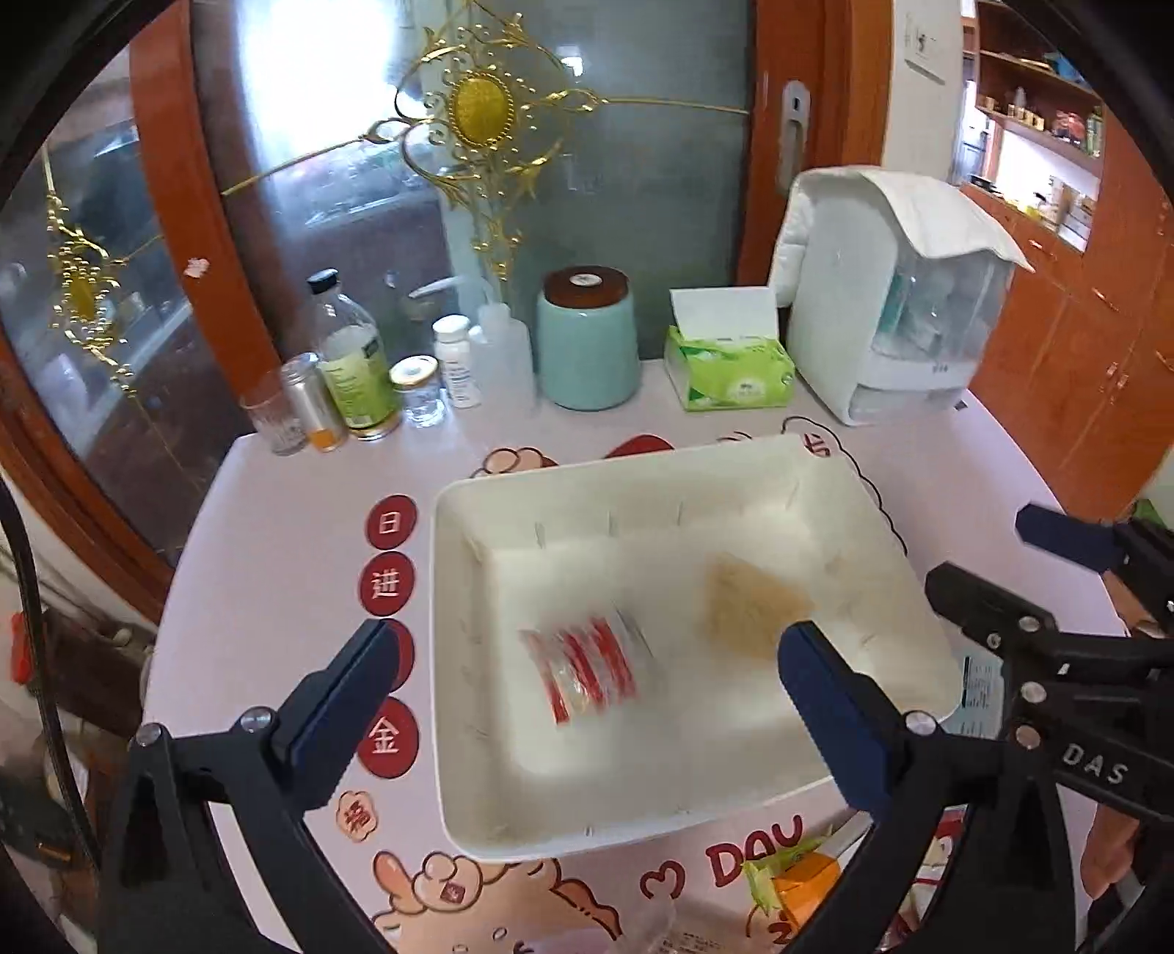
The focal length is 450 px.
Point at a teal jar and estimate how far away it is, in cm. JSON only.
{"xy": [587, 338], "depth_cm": 42.3}
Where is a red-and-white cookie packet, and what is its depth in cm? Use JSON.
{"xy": [587, 663], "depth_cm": 31.2}
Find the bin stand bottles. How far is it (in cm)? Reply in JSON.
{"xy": [351, 359], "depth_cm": 39.9}
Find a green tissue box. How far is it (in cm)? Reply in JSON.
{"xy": [726, 359], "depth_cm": 44.7}
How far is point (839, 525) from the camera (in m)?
0.327
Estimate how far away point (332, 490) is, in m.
0.433
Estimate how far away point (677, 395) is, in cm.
50.0
